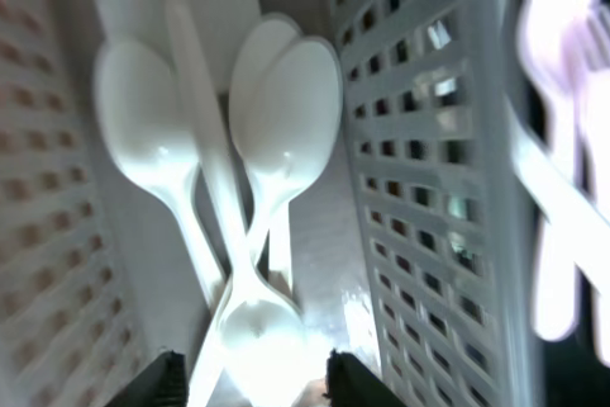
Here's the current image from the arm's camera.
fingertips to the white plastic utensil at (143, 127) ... 43 millimetres to the left, 36 millimetres up, 95 millimetres forward.
